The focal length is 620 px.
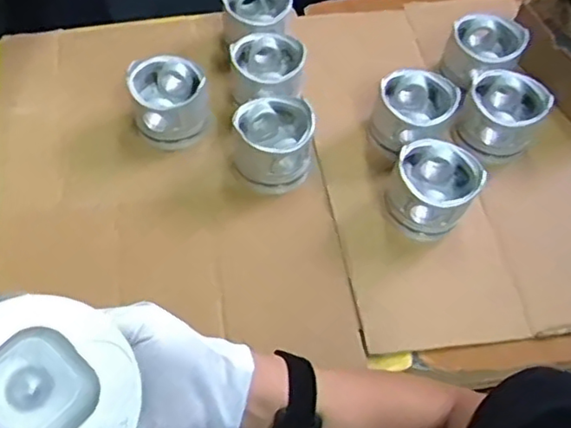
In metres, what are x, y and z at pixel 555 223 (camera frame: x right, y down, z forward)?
(0.438, 0.017, 1.033)

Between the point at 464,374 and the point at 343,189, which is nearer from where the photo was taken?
the point at 464,374

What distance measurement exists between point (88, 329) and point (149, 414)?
0.318ft

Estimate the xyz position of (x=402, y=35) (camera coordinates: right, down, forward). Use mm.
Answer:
(188, -288, 1026)

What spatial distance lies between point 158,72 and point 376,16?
0.381 m

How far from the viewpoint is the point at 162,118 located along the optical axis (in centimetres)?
82.1

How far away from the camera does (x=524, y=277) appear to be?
1108mm

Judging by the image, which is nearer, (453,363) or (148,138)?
(453,363)

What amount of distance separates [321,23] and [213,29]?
0.590 ft

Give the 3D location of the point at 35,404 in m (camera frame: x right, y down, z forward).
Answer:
(-0.126, 0.096, 0.307)

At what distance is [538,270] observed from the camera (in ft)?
3.566

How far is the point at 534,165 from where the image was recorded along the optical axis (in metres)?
0.963

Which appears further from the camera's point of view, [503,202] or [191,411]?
[503,202]

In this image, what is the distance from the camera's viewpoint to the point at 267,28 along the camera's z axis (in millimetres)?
909

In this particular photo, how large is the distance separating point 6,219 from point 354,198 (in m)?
0.440

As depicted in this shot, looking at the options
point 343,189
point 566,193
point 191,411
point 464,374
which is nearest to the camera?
point 191,411

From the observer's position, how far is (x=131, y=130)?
2.803 feet

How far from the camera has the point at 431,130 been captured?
81.0cm

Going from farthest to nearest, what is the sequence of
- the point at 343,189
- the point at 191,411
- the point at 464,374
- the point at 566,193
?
the point at 566,193, the point at 343,189, the point at 464,374, the point at 191,411

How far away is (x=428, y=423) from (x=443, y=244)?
0.378m

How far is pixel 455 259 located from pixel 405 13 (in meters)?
0.479

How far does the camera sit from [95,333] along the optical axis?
312 mm

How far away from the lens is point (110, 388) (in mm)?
312
